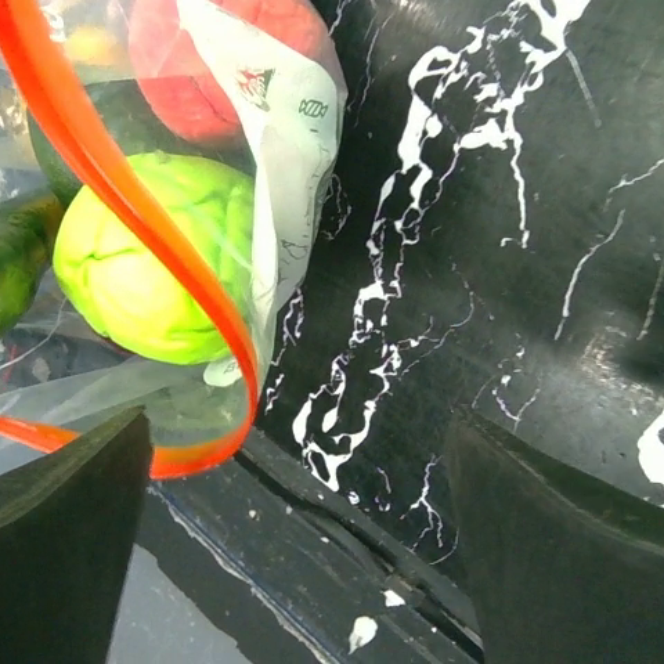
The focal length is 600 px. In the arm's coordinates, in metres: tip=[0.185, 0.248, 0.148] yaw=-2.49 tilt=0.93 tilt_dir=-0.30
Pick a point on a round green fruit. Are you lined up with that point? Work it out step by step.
Round green fruit: pixel (122, 289)
Spot straight below the gripper: (491, 341)
Offset right in the picture ~ -0.057 m
Offset up in the picture ~ 0.029 m
Picture right, in the arm's axes = (cos(yaw), sin(yaw)) = (cos(-2.49), sin(-2.49)) = (-0.795, -0.606)
Picture up, in the arm's axes = (-sin(yaw), cos(yaw)) = (0.606, -0.795)
Move = offset right * picture right + offset up * picture up = -0.057 * (-0.795, -0.606) + 0.029 * (0.606, -0.795) = (0.063, 0.011) m
Target = tip + move = (0.185, 0.248) + (0.063, 0.011) = (0.248, 0.259) m
Length of the move = sqrt(0.063**2 + 0.011**2) = 0.064 m
Lined up (within 0.02 m)? 0.064 >= 0.02, so no
